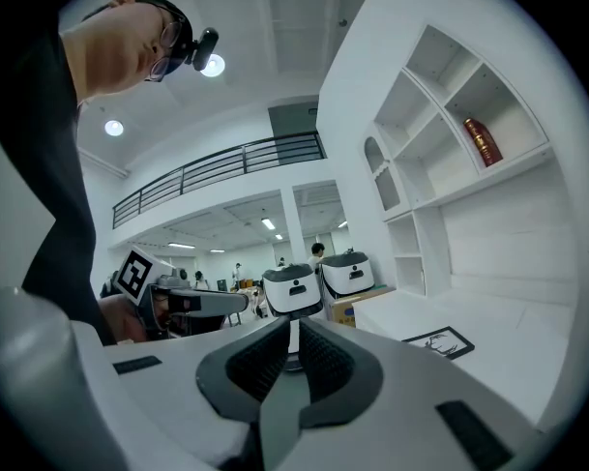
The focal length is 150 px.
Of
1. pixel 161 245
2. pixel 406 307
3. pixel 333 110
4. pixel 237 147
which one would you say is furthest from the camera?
pixel 161 245

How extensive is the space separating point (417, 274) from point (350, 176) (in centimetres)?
145.6

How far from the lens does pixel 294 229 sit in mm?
2374

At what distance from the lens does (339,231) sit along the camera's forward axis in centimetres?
470.0

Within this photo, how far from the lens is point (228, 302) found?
0.559ft

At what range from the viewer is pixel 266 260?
15.316 feet

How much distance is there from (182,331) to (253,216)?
153.61 inches

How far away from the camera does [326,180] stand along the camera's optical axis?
2.486 metres

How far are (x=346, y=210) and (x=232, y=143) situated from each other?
115.14 inches

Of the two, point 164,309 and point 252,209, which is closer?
point 164,309

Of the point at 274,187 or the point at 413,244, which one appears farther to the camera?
the point at 274,187

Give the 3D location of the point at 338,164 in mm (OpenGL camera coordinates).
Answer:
(693, 1132, -2167)

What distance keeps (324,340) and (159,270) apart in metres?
0.225

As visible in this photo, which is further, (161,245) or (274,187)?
(161,245)

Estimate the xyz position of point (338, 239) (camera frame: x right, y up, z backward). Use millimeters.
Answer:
(1460, -122, -4663)

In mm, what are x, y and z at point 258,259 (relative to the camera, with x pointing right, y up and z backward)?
(-1187, -800, -4697)

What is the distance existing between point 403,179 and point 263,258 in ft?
14.612

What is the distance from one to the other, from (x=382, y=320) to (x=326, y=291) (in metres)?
1.018

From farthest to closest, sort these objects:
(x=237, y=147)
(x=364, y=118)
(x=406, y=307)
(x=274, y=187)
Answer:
(x=237, y=147)
(x=274, y=187)
(x=364, y=118)
(x=406, y=307)

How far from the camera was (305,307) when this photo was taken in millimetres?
1317

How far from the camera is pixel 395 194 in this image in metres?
0.796

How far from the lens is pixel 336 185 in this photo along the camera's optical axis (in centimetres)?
261.5

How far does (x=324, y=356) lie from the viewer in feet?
0.234
